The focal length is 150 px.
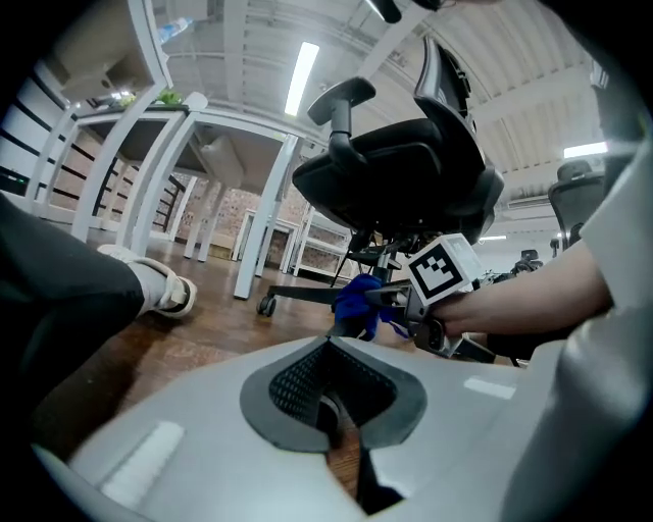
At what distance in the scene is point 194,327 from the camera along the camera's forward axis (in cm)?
25.4

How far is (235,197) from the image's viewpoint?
2441mm

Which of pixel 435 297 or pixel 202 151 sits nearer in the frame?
pixel 435 297

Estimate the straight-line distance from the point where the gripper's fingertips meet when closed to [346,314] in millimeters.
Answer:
186

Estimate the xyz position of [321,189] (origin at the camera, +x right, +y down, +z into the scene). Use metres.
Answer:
(-0.014, -0.212, 0.437)

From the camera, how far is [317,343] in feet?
0.320

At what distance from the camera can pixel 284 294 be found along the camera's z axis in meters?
0.479

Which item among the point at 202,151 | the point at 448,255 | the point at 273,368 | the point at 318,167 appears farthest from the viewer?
the point at 202,151

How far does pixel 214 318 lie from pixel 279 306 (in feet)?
0.969

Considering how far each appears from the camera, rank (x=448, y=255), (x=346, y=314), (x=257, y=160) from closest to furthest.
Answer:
(x=448, y=255), (x=346, y=314), (x=257, y=160)

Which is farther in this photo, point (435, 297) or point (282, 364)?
point (435, 297)

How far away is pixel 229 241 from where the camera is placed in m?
1.827

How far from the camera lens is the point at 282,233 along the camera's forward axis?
275.2cm

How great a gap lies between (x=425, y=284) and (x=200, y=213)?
148.4 cm

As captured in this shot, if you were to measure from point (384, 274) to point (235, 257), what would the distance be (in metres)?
2.104

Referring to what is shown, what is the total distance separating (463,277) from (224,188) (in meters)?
1.548

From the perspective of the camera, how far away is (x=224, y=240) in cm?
179.5

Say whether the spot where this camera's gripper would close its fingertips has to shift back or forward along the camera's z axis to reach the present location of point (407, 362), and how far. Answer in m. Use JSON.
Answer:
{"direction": "back", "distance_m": 0.043}

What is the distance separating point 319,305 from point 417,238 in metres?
0.603

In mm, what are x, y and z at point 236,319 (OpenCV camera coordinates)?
(-246, 164, 367)

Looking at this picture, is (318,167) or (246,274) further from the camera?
(246,274)

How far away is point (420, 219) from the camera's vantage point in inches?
13.48

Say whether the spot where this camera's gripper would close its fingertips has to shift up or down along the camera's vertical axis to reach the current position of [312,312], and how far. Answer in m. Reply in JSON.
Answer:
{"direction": "down", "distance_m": 0.179}

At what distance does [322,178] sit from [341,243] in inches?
110.95

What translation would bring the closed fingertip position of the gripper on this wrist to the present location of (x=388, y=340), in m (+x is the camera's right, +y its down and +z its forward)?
(0.215, 0.240, 0.388)

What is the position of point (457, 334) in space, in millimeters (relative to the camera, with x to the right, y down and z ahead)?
(182, 106, 163)

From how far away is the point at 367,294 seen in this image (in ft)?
0.905
